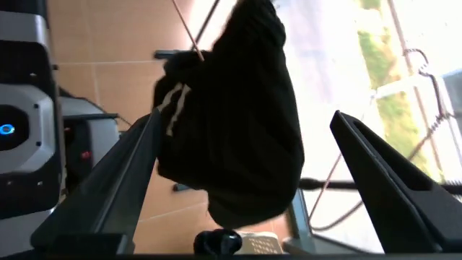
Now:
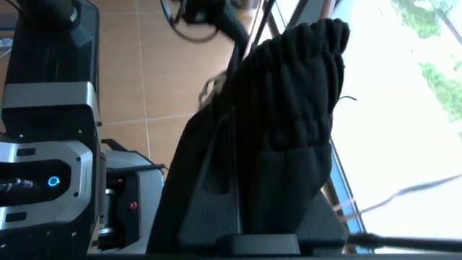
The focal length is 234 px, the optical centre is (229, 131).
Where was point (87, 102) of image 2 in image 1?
[39, 41]
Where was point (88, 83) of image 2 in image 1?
[38, 17]
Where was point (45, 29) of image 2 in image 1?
out of view
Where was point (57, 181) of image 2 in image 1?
[11, 129]
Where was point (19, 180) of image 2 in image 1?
out of view
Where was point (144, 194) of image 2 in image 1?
[96, 144]
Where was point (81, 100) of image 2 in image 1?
[32, 37]
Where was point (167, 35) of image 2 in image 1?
out of view
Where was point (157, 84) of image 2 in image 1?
[105, 23]
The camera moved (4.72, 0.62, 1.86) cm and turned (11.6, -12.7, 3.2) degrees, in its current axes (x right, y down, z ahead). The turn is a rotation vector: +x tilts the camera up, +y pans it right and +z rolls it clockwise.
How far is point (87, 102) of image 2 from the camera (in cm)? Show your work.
In image 1: (39, 41)
Lens distortion: too large to triangulate
Estimated depth ≈ 44.4 cm
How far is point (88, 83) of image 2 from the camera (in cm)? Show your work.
In image 1: (38, 17)
Lens distortion: too large to triangulate
Estimated depth ≈ 45.8 cm
